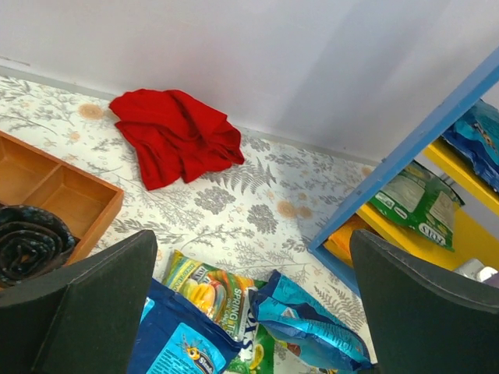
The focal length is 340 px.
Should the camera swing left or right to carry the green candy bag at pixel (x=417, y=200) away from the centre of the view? Left.
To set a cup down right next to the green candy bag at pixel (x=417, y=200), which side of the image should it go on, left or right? Right.
